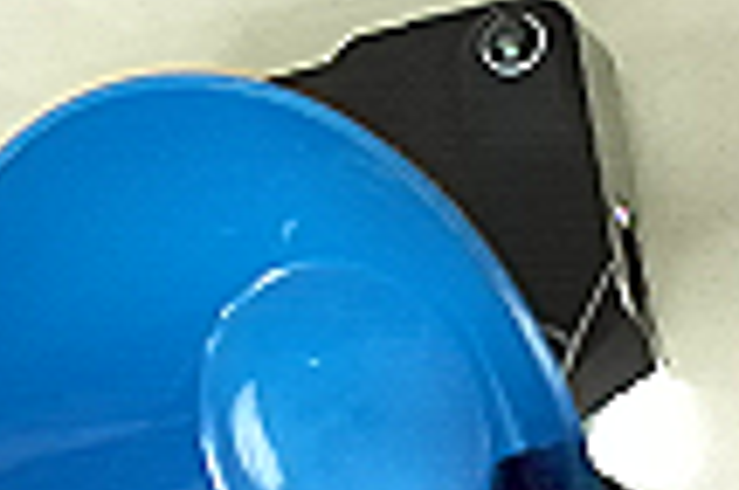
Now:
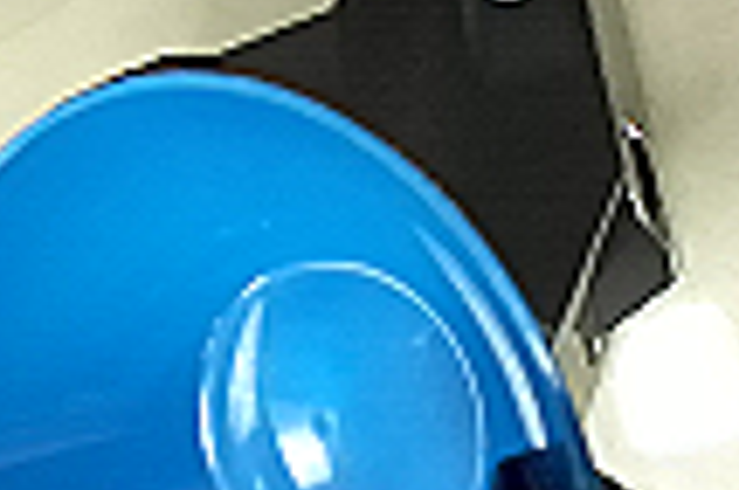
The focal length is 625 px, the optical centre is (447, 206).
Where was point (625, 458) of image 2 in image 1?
out of view
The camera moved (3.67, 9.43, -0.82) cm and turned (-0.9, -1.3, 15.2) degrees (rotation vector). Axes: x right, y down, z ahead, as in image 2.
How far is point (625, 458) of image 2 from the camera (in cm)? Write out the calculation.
Match in image 1: out of view, so can't triangulate
Depth ≈ 71.4 cm
